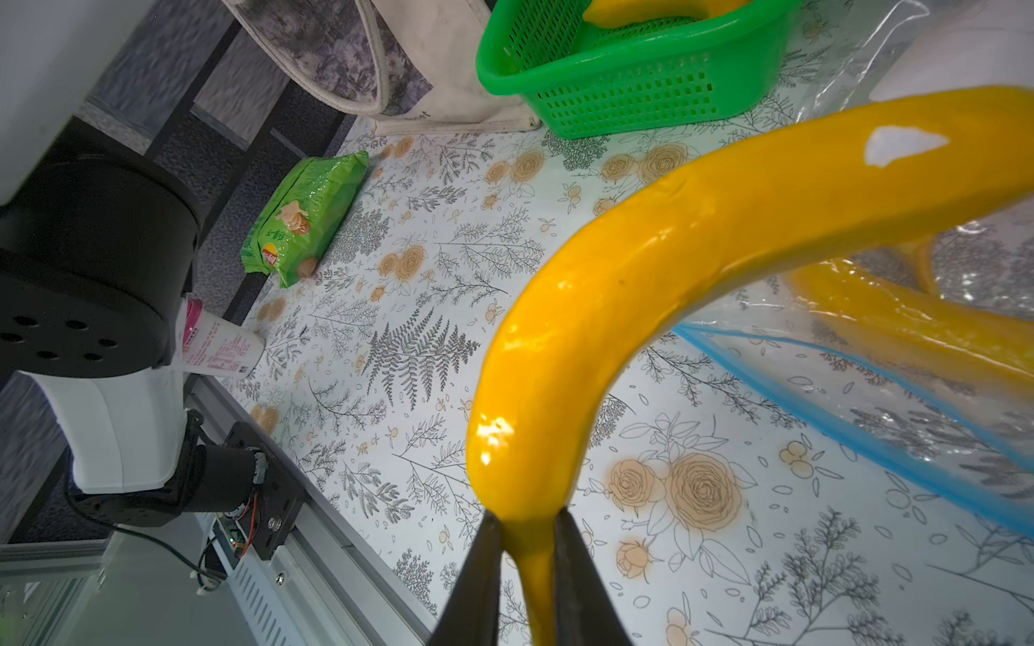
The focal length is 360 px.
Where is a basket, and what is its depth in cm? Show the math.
Position in the image: (669, 70)
Endpoints: (476, 69), (779, 69)
Span in pixels = 779 - 476 = 303 px
Actual span ≈ 22.8 cm
Depth = focal length · actual span / span in pixels = 360 · 22.8 / 303 = 27.1 cm
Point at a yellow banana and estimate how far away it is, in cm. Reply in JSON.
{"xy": [910, 173], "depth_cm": 7.1}
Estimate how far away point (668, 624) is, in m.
0.20
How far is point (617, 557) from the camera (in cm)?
22.0
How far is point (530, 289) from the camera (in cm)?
9.1
